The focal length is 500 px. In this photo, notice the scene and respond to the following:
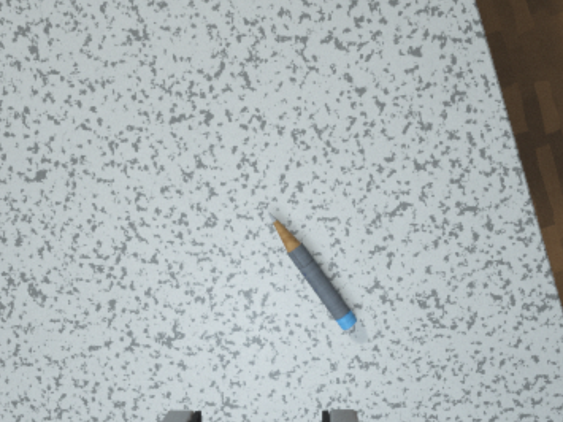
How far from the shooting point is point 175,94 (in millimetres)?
406

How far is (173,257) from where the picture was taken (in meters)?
0.426

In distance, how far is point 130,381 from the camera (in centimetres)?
44.6

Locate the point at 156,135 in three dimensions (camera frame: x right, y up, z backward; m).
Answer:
(-0.097, 0.058, -0.412)

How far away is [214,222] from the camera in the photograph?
41.7 centimetres

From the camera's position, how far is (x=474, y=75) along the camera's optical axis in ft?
1.242

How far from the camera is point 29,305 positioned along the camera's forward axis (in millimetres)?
445

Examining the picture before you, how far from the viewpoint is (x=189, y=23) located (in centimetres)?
39.7

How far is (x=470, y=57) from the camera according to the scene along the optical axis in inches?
14.85

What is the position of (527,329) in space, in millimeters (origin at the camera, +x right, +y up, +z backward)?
(207, -100, -402)

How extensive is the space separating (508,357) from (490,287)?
0.065 metres

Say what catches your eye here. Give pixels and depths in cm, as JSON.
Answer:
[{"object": "marker", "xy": [316, 276], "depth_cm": 39.9}]
